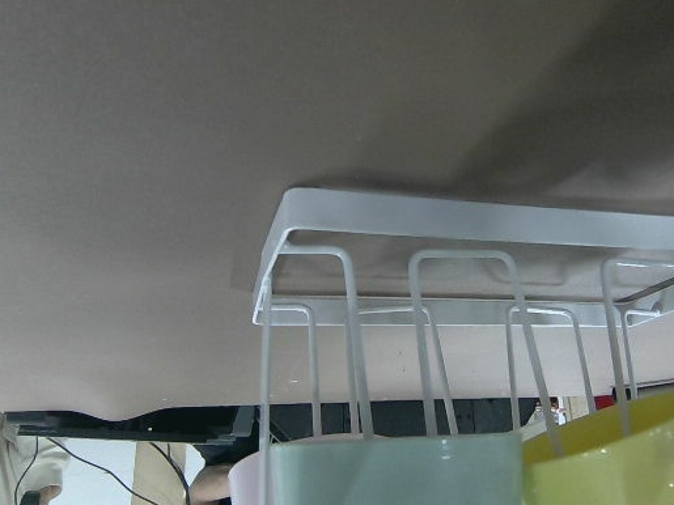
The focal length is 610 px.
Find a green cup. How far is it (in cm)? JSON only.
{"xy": [403, 488], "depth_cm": 15.0}
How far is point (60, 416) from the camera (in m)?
0.66
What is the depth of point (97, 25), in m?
0.12
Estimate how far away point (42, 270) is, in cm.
25.4
